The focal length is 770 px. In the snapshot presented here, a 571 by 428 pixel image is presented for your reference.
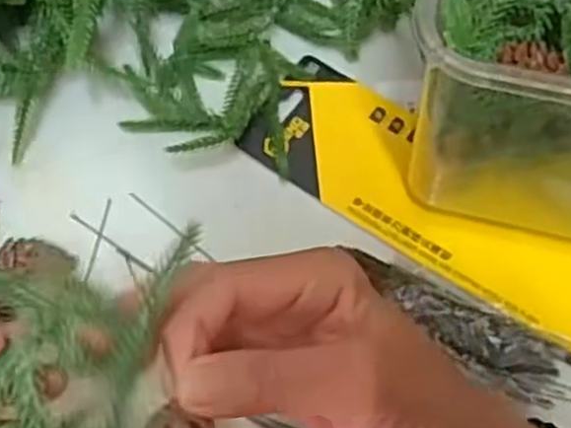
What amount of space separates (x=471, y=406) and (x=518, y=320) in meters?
0.116

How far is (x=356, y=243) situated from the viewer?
394 mm

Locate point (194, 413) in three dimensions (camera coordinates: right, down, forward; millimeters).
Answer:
(-28, 61, 238)

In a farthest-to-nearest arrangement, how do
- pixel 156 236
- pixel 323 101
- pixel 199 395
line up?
1. pixel 323 101
2. pixel 156 236
3. pixel 199 395

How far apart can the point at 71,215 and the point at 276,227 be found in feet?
0.353

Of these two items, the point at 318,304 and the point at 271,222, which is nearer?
the point at 318,304

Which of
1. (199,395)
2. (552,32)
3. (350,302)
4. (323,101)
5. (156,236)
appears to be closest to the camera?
(199,395)

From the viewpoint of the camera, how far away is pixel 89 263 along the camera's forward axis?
1.251ft

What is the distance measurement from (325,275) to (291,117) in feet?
0.585

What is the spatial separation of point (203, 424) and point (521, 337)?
0.187m

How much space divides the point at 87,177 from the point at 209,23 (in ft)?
0.373

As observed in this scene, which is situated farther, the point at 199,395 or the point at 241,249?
the point at 241,249

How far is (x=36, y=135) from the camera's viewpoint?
41.6 centimetres

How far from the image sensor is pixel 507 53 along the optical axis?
0.326 m

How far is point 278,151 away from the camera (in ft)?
1.362

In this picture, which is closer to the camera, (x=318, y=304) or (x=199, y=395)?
(x=199, y=395)

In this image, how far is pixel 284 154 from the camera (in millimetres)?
413

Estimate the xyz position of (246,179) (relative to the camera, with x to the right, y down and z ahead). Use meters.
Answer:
(-0.021, -0.018, 0.411)

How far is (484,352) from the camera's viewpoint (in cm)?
36.7

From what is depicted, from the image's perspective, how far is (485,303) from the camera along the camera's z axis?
378 mm

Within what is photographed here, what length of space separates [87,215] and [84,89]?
8.2 centimetres

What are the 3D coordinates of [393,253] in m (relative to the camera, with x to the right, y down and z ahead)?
(0.054, 0.020, 0.391)

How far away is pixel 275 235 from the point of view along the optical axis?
397mm
